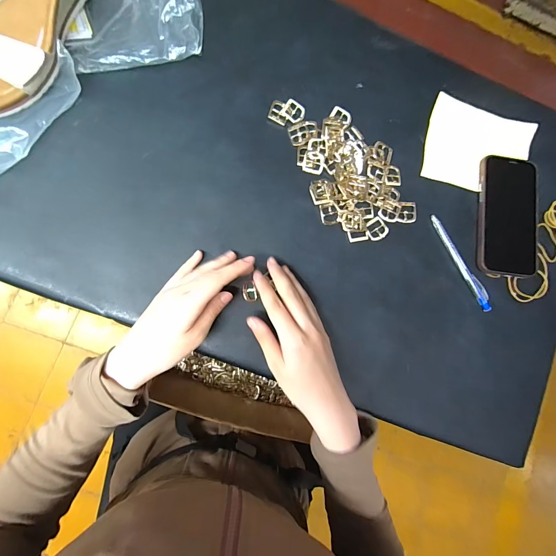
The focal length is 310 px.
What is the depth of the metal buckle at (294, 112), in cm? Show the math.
Edges: (292, 98), (292, 123)
Actual size across the view ≈ 3.2 cm
Apparent size = 123 - 98 = 25 px
Distance from the camera = focal length · actual size / apparent size = 310 · 3.2 / 25 = 39.7 cm
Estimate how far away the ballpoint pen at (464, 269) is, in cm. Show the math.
Edges: (431, 214), (490, 310)
Actual size across the view ≈ 14.6 cm
Apparent size = √((490 - 431)² + (310 - 214)²) = 113 px
Distance from the camera = focal length · actual size / apparent size = 310 · 14.6 / 113 = 40.1 cm
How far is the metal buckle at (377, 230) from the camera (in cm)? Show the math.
Edges: (369, 220), (383, 238)
Actual size across the view ≈ 2.9 cm
Apparent size = √((383 - 369)² + (238 - 220)²) = 23 px
Distance from the camera = focal length · actual size / apparent size = 310 · 2.9 / 23 = 39.1 cm
